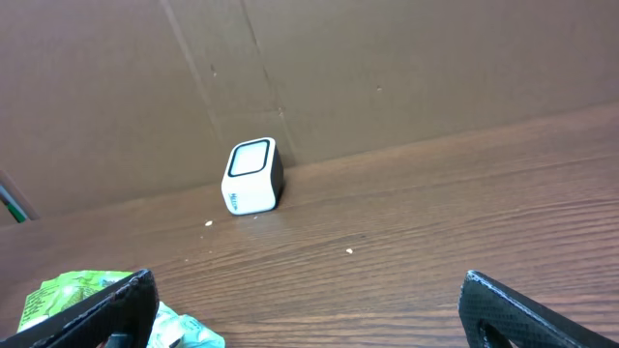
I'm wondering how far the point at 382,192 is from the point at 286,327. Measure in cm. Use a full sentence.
The straight-line distance between the point at 286,327 and the point at 382,192 is 25.1 cm.
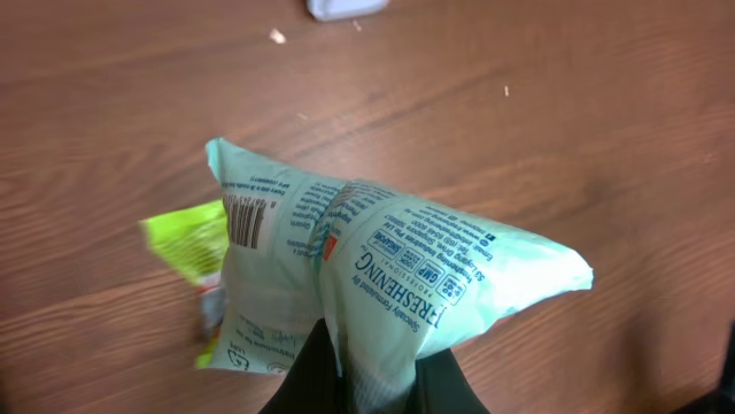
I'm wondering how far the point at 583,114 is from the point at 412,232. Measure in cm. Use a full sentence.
The straight-line distance between the point at 412,232 and the point at 583,114 is 49.0 cm.
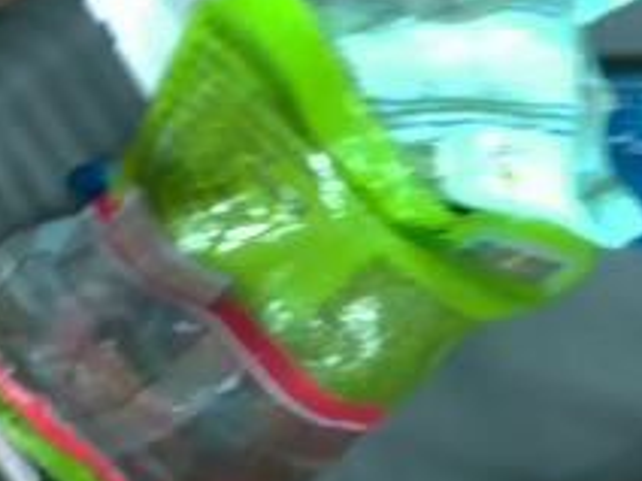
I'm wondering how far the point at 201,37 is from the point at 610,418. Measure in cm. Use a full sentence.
The straight-line distance between the point at 610,418 and the point at 201,37 is 16.7 cm.
